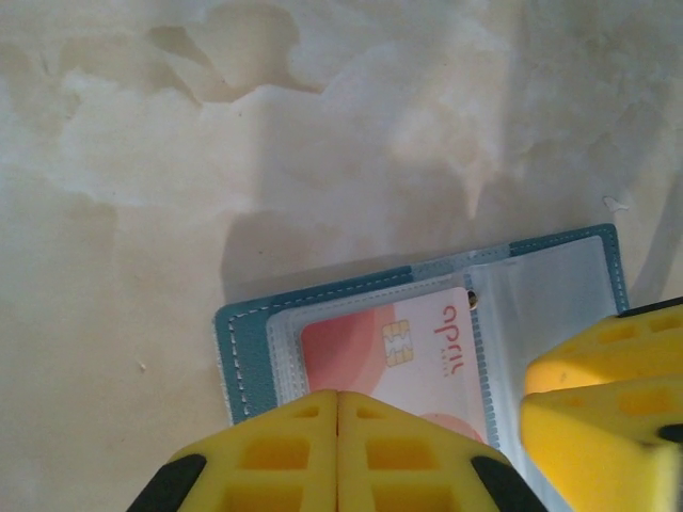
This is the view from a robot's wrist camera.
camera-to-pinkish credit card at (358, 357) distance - 4 inches
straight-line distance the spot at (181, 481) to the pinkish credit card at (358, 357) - 2 inches
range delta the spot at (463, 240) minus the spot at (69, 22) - 2 inches
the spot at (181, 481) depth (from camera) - 2 inches
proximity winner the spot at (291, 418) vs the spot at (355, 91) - The spot at (291, 418)
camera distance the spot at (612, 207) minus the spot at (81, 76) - 3 inches
